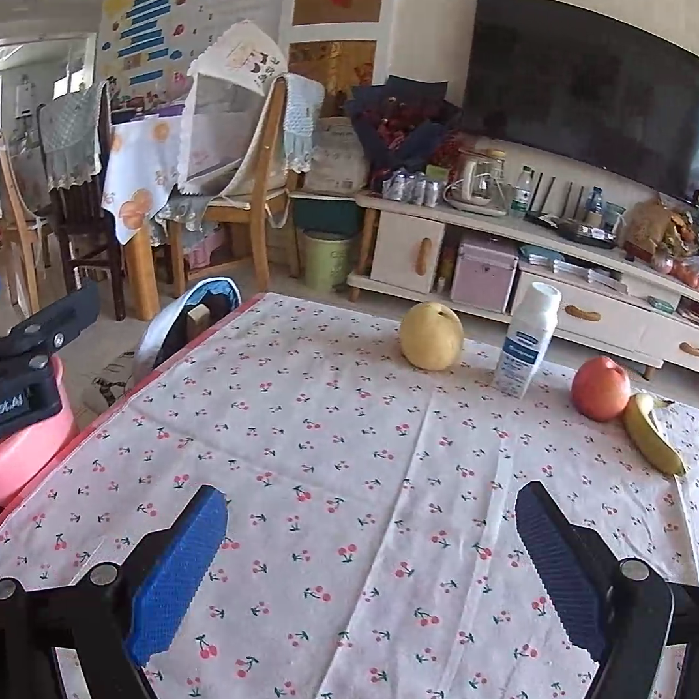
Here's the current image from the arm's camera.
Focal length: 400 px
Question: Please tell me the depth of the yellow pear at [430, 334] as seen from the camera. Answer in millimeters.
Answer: The yellow pear at [430, 334] sits about 460 millimeters away.

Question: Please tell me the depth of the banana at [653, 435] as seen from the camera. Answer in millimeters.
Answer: The banana at [653, 435] sits about 386 millimeters away.

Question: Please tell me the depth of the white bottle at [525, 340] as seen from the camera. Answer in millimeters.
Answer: The white bottle at [525, 340] sits about 428 millimeters away.

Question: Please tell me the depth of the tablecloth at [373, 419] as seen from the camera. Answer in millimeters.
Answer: The tablecloth at [373, 419] sits about 410 millimeters away.

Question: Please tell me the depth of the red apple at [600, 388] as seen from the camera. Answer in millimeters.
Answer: The red apple at [600, 388] sits about 426 millimeters away.

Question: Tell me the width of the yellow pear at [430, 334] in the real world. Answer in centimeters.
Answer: Something like 7.7 centimeters.

